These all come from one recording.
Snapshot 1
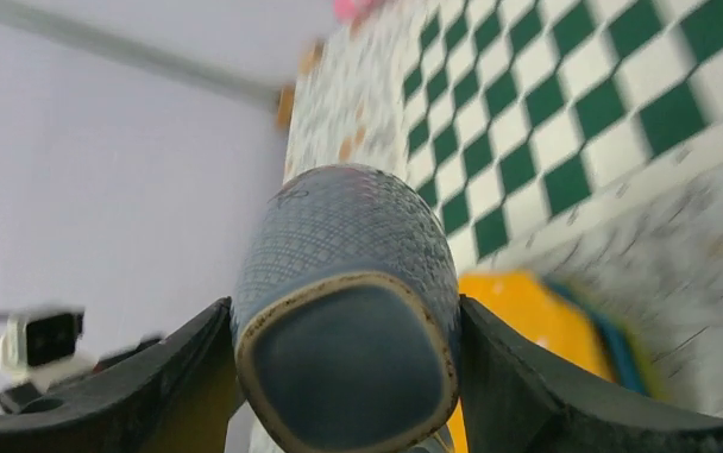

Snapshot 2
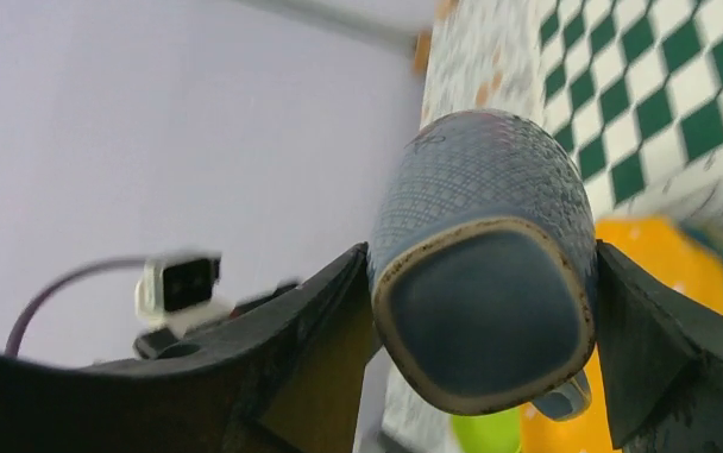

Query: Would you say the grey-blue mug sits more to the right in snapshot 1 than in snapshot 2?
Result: no
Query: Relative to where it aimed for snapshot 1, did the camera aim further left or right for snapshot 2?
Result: left
